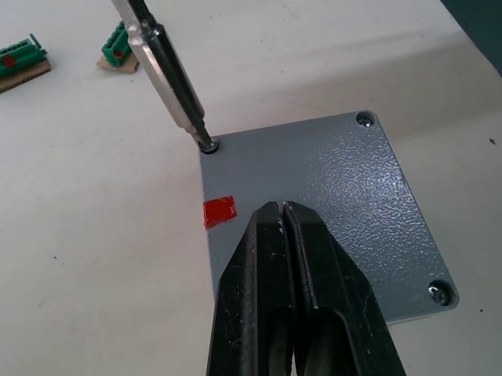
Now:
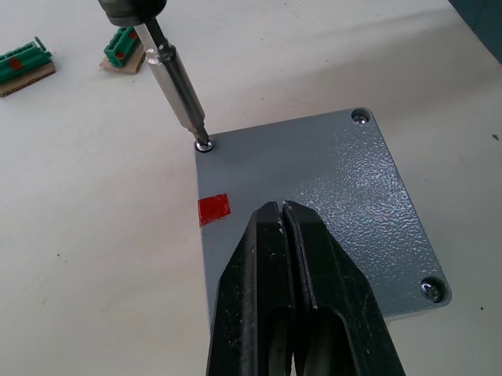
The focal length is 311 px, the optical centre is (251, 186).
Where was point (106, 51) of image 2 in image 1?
[103, 50]
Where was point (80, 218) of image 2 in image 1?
[78, 221]
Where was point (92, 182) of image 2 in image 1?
[90, 184]
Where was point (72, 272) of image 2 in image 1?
[70, 277]
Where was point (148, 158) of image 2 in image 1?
[149, 160]
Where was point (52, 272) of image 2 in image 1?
[50, 277]
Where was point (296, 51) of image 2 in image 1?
[298, 54]
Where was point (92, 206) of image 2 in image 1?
[91, 209]
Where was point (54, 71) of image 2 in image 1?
[49, 69]
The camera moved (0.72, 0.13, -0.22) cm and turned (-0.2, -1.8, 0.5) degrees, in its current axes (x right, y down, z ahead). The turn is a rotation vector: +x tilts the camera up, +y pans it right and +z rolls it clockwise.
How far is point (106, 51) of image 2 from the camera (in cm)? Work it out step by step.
Same point in image 1: (103, 50)
Lens distortion: small
Corrected for the turn = (103, 50) rotated by (0.2, 1.8, -0.5) degrees = (113, 52)
Disparity in x = 113 - 106 = 7 px, too small to triangulate
Estimated depth ≈ 21.0 cm
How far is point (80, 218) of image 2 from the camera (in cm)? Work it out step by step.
Same point in image 1: (78, 221)
Lens distortion: small
Corrected for the turn = (78, 221) rotated by (0.2, 1.8, -0.5) degrees = (91, 221)
Disparity in x = 91 - 80 = 11 px
Pixels from centre = 91 - 251 = -160 px
Depth = (focal length * move right - pixels from centre * move ahead) / disparity = (311 * 0.72 - (-160) * (-0.22)) / 11 = (223.92 - 35.2) / 11 = 188.72 / 11 = 17.2 cm
